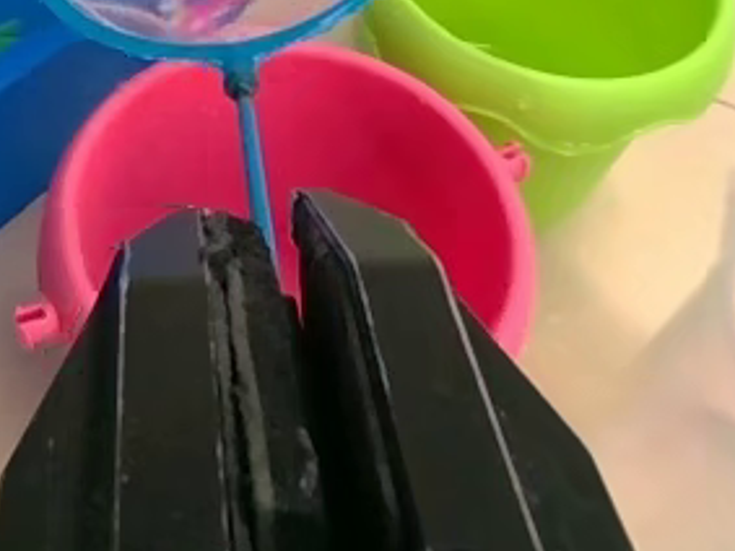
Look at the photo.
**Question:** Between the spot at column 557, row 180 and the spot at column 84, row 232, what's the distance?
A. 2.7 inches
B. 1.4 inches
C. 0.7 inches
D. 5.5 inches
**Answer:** D

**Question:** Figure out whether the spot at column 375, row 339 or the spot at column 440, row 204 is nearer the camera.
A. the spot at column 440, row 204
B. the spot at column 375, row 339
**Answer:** B

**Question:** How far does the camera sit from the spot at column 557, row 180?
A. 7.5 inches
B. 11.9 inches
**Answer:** B

